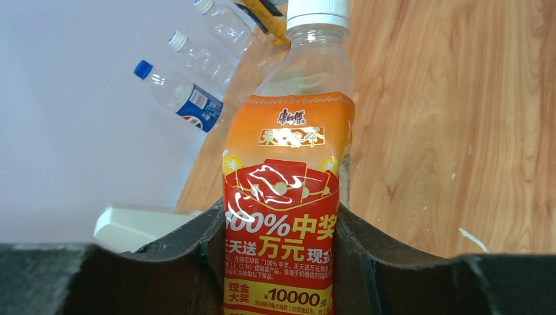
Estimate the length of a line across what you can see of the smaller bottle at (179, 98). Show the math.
Real size ≈ 6.7 cm
Edge pixels: (172, 111), (190, 81)
Size in the image = √((190 - 172)² + (111 - 81)²) = 35 px
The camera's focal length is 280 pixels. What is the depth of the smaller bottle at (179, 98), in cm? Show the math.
Depth = focal length × real size / size in the image = 280 × 6.7 / 35 = 53.6 cm
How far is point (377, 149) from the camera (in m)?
0.386
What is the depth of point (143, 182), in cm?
64.2
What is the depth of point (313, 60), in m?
0.121
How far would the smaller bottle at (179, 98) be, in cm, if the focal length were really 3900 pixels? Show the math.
Depth = focal length × real size / size in the image = 3900 × 6.7 / 35 = 746.6 cm
